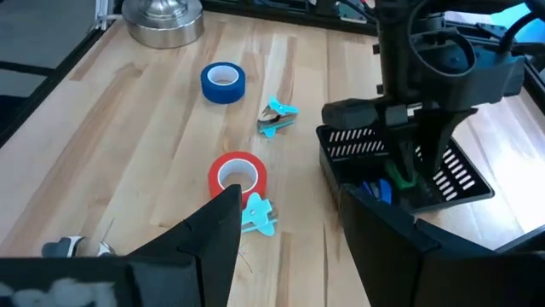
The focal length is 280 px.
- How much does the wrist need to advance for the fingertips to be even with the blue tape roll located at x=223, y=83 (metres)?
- Around 0.296 metres
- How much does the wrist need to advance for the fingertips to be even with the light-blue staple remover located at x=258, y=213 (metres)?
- Around 0.121 metres
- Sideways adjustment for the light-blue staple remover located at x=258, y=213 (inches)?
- Left 0.9 inches
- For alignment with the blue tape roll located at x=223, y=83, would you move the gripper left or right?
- Left
